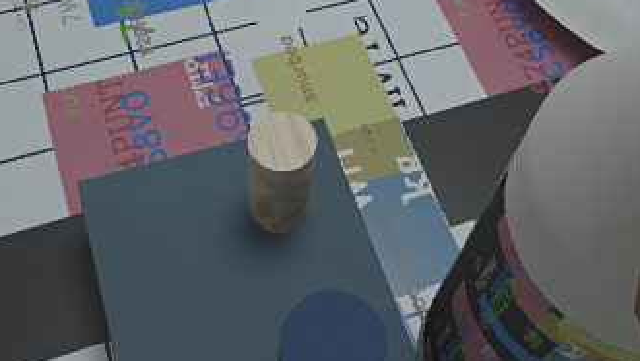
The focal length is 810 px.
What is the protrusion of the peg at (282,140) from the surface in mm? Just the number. 48
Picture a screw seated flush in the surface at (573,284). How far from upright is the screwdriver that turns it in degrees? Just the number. 90
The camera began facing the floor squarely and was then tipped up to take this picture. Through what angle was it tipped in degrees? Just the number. 27
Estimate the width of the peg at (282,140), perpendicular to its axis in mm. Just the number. 21
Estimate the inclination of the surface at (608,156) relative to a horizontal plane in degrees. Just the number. 64
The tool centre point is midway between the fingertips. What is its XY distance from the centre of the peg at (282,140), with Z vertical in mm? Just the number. 85
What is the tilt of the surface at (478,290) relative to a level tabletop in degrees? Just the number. 90
